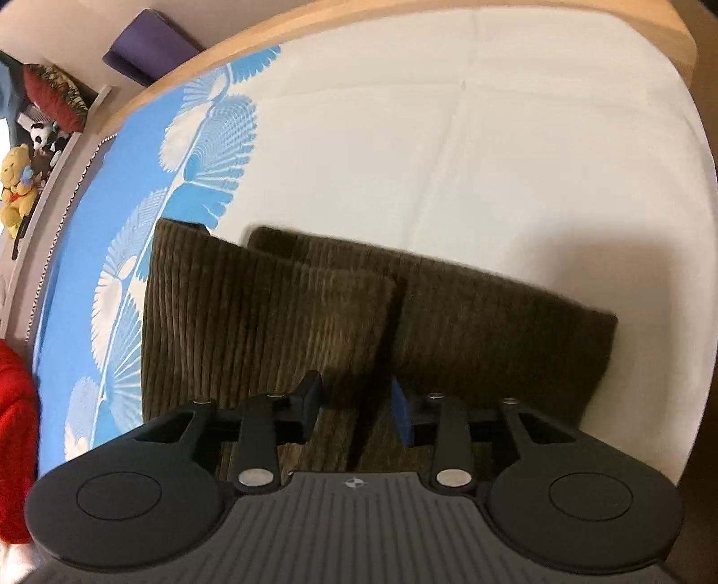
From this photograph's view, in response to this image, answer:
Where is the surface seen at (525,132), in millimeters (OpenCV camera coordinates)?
(98, -96, 158)

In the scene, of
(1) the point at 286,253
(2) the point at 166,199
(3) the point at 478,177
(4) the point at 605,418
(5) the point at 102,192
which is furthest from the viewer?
(5) the point at 102,192

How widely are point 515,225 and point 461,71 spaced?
0.419 ft

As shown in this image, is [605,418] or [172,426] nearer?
[172,426]

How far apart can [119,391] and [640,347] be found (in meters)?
0.441

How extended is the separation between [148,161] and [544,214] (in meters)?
0.541

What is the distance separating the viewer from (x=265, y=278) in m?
0.147

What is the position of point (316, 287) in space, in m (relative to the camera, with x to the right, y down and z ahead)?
(-0.018, -0.006, 0.149)

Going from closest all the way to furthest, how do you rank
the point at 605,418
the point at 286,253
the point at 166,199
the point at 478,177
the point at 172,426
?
the point at 172,426, the point at 605,418, the point at 478,177, the point at 286,253, the point at 166,199

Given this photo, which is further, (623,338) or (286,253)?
(286,253)

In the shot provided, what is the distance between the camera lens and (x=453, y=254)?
16.3 cm

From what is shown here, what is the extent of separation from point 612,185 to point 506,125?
7.1 centimetres

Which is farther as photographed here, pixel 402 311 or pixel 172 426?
pixel 402 311

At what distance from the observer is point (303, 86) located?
26.4cm

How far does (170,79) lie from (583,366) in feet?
2.437

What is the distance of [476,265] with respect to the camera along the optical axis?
0.513 ft

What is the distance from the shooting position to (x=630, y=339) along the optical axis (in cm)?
11.2

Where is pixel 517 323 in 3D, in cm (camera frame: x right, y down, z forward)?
(6.8, 1.0, 13.0)

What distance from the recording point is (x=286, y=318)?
0.149m

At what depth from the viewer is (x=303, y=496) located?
0.170 ft

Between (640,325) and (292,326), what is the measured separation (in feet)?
0.530

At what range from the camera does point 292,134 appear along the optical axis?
0.251m

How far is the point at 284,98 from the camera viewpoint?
273mm
